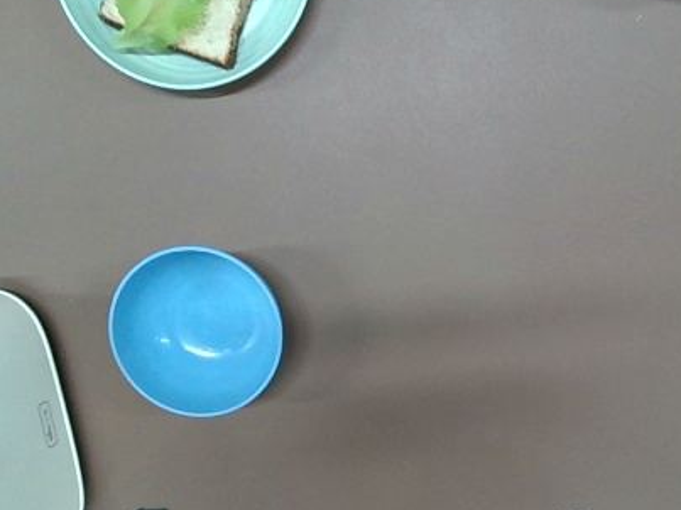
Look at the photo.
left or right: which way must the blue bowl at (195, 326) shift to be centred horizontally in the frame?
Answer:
right
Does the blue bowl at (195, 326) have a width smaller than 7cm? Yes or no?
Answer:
no
